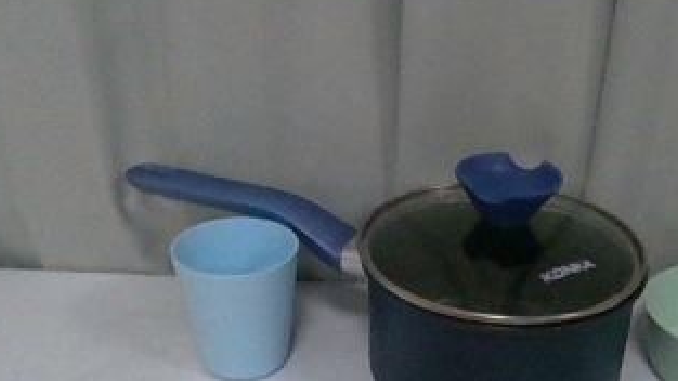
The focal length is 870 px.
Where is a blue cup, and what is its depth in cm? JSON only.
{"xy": [254, 286], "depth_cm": 50.3}
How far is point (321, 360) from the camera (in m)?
0.575
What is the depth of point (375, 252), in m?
0.508
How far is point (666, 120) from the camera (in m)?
0.553
